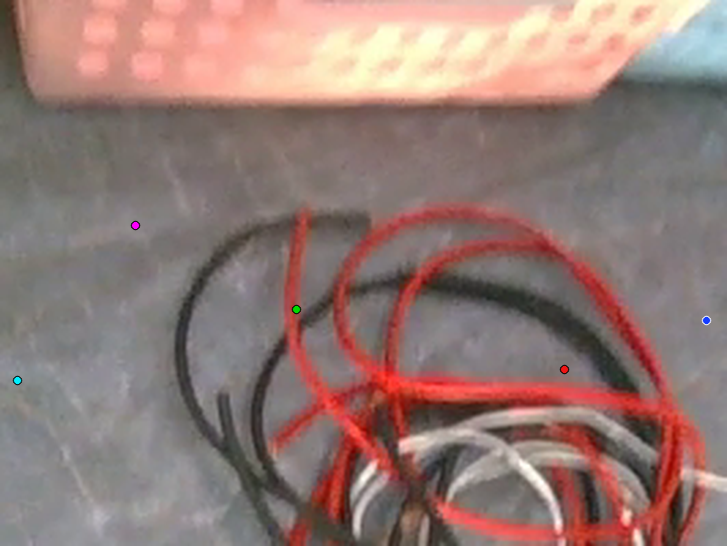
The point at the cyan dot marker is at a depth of 27 centimeters.
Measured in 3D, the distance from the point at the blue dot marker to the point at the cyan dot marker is 22 centimeters.
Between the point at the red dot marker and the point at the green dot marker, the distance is 9 centimeters.
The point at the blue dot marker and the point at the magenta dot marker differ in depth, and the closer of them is the point at the magenta dot marker.
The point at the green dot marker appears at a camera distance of 31 centimeters.
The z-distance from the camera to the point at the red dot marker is 33 centimeters.
